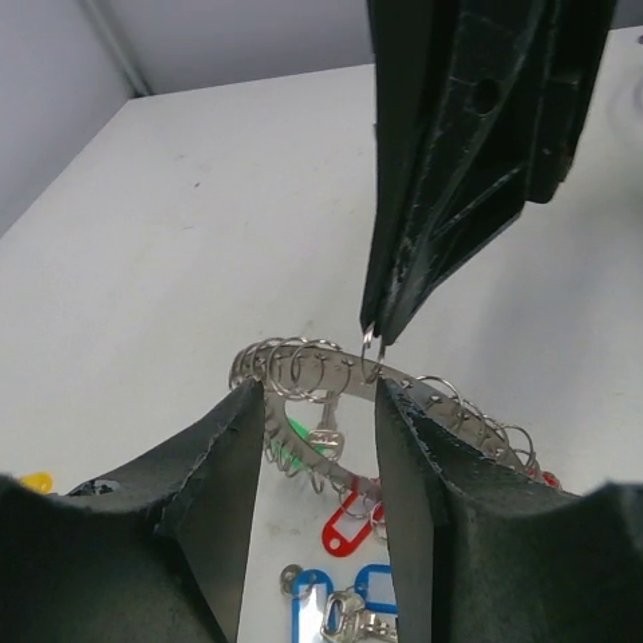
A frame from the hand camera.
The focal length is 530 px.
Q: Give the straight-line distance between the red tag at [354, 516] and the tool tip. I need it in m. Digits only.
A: 0.173
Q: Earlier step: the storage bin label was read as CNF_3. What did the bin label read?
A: The bin label read CNF_3.
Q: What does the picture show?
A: Black gripper fingers are near a curved metal band lined with small wire rings, with colourful tags lying around it on a pale surface.
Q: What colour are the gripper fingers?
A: The gripper fingers are black.
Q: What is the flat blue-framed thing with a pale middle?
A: It looks like a key tag.
